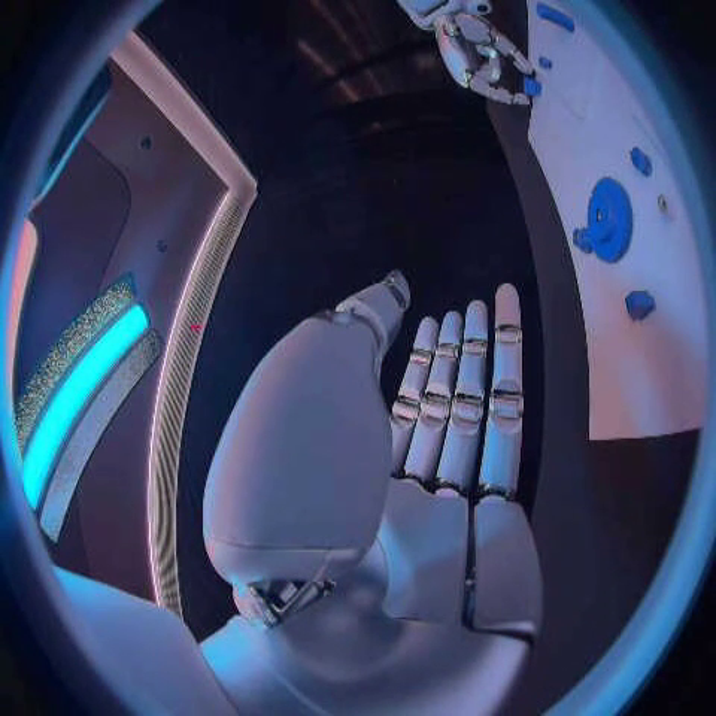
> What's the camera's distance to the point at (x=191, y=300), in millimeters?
1009 mm
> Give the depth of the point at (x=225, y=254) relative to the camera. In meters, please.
1.175 m
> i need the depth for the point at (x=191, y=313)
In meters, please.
1.003 m
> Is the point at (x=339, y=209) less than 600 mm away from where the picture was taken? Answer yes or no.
No
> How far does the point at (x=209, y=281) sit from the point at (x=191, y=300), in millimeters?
161 mm
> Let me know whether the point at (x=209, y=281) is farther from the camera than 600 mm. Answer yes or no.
Yes
